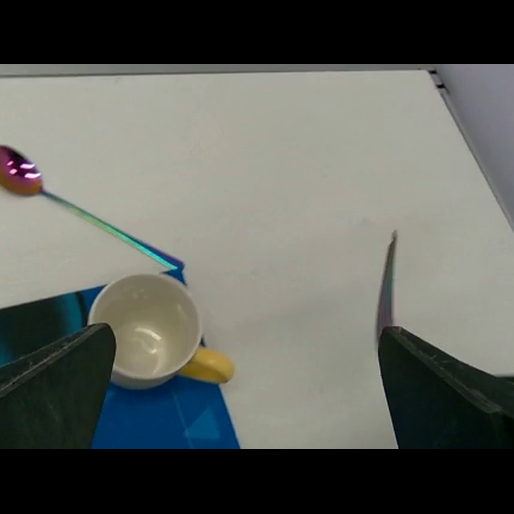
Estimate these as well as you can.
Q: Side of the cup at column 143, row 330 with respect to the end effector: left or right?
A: left
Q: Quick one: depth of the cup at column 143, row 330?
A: roughly 0.418 meters
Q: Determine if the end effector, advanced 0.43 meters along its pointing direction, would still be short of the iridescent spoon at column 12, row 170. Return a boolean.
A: false
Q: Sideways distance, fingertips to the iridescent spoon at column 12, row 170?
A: left 0.227 meters
